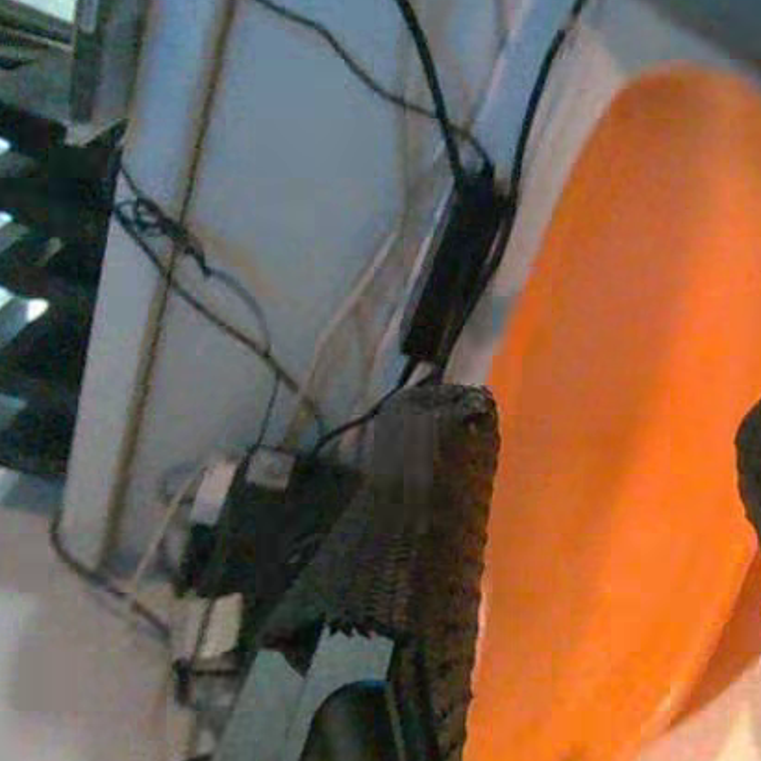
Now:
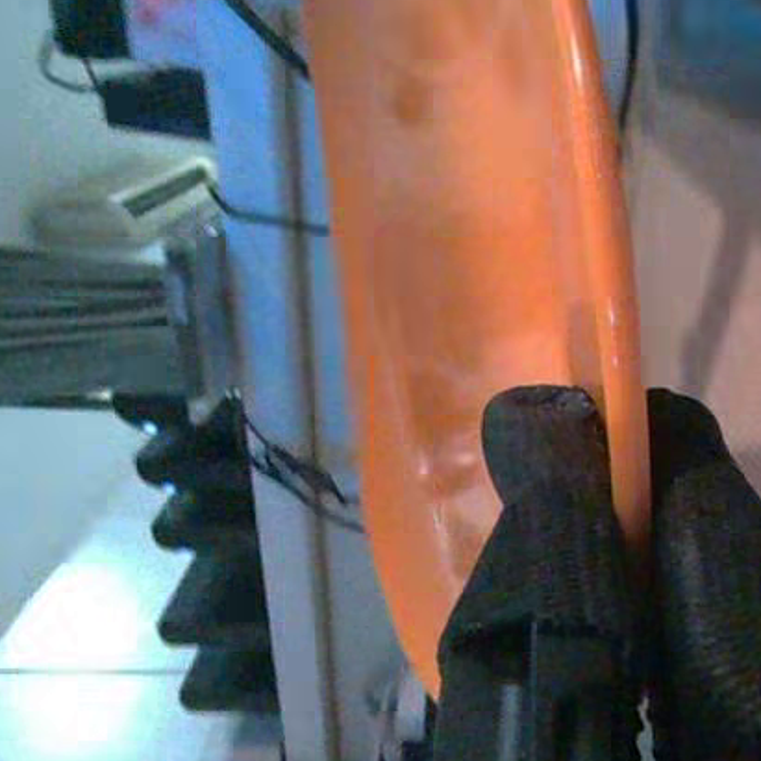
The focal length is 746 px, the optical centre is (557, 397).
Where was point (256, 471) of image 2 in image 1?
[115, 221]
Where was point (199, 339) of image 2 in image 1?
[100, 60]
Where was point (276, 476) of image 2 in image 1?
[136, 232]
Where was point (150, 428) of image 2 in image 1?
[2, 144]
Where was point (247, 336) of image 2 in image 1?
[149, 78]
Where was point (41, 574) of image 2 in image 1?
out of view
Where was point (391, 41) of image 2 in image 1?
out of view
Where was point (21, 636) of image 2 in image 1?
out of view
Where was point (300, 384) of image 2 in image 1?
[191, 147]
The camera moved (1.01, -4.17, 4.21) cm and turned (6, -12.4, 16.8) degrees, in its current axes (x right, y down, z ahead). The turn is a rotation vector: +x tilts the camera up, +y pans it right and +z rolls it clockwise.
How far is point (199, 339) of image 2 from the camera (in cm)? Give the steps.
Same point in image 1: (100, 60)
Lens distortion: too large to triangulate
Estimated depth ≈ 43.5 cm
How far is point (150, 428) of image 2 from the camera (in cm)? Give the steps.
Same point in image 1: (2, 144)
Lens distortion: too large to triangulate
Estimated depth ≈ 57.1 cm
